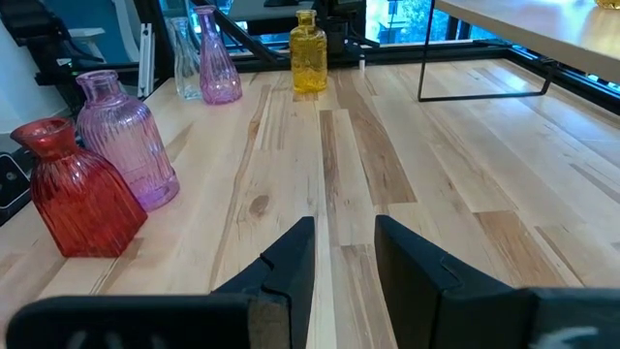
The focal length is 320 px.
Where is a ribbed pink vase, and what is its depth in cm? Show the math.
Location: (117, 127)
Edge pixels: (84, 92), (177, 191)
Apparent size = sqrt((177 - 84)^2 + (191 - 92)^2) = 136 px
True size ≈ 12.0 cm
Depth = focal length * true size / apparent size = 320 * 12.0 / 136 = 28.2 cm
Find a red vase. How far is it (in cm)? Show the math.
Location: (93, 214)
Edge pixels: (41, 119), (115, 256)
Apparent size = sqrt((115 - 41)^2 + (256 - 119)^2) = 156 px
True size ≈ 11.7 cm
Depth = focal length * true size / apparent size = 320 * 11.7 / 156 = 24.0 cm
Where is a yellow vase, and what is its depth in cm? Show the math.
Location: (308, 39)
Edge pixels: (291, 51), (326, 50)
Apparent size = sqrt((326 - 291)^2 + (51 - 50)^2) = 35 px
True size ≈ 5.8 cm
Depth = focal length * true size / apparent size = 320 * 5.8 / 35 = 53.0 cm
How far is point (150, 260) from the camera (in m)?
0.26
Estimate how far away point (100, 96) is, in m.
0.26
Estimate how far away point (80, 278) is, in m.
0.25
